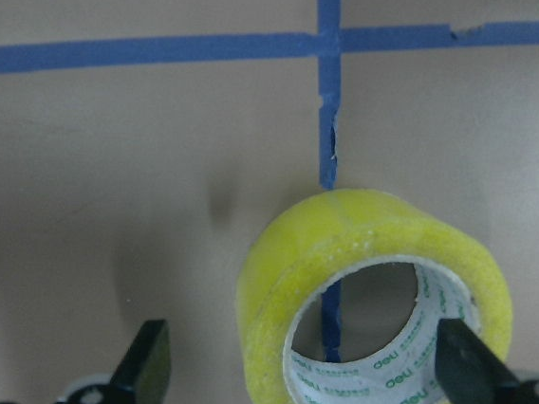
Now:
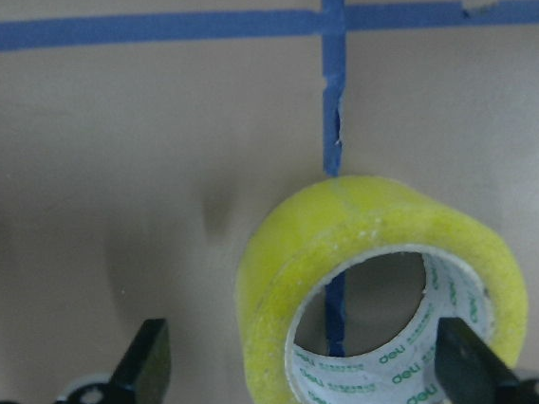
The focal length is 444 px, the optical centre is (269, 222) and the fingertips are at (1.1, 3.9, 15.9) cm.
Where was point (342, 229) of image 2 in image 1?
[336, 240]
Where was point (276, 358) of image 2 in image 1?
[275, 363]
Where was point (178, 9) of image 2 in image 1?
[183, 34]
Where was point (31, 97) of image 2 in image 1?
[44, 115]
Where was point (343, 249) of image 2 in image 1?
[337, 260]
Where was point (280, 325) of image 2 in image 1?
[278, 332]
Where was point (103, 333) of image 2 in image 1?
[107, 337]
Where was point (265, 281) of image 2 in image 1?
[264, 289]
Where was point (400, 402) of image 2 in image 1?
out of view
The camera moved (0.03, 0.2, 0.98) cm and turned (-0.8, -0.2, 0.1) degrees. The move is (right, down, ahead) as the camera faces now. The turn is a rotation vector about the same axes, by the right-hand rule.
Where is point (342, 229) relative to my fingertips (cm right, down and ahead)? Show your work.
In image 1: (336, 240)
Lens distortion: small
Corrected for the turn = (336, 240) rotated by (0.8, 0.2, -0.1) degrees = (338, 234)
Parallax in y = 234 - 229 = 5 px, too small to triangulate
Estimated depth ~ 15.2 cm
Right of the camera = (x - centre x) * depth / focal length = (342 - 269) * 15.2 / 444 = 2.5 cm
Down from the camera = (y - centre y) * depth / focal length = (229 - 222) * 15.2 / 444 = 0.2 cm
From the fingertips = (right, down, depth) - fingertips = (2.5, 0.2, 15.2) - (1.1, 3.9, 15.9) = (1.4, -3.7, -0.7) cm
Between the fingers? no
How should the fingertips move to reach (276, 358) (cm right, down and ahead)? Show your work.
In image 1: (275, 363)
Lens distortion: small
Corrected for the turn = (275, 363) rotated by (0.8, 0.2, -0.1) degrees = (277, 356)
Parallax in y = 356 - 358 = -2 px, too small to triangulate
Estimated depth ~ 16.3 cm
Right of the camera = (x - centre x) * depth / focal length = (276 - 269) * 16.3 / 444 = 0.3 cm
Down from the camera = (y - centre y) * depth / focal length = (358 - 222) * 16.3 / 444 = 5.0 cm
From the fingertips = (right, down, depth) - fingertips = (0.3, 5.0, 16.3) - (1.1, 3.9, 15.9) = (-0.8, 1.1, 0.4) cm
Between the fingers? maybe
